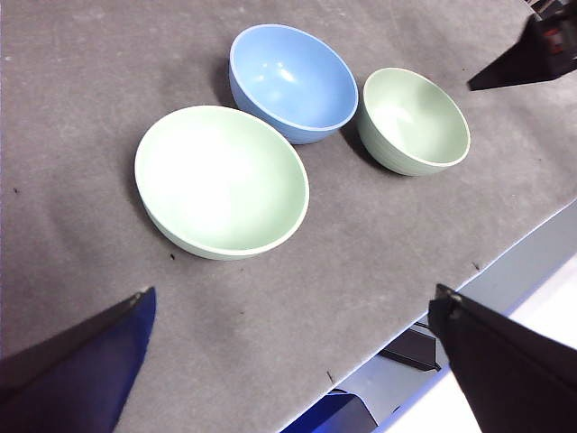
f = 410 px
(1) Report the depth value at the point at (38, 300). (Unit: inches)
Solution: ~11 inches.
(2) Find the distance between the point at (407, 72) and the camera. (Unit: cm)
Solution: ~52 centimeters.
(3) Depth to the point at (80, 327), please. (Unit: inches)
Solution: ~3 inches.
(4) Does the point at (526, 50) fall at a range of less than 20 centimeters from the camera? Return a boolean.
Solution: False
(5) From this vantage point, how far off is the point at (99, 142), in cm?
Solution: ~36 centimeters.
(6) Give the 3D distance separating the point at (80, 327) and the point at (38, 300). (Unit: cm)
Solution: ~25 centimeters.
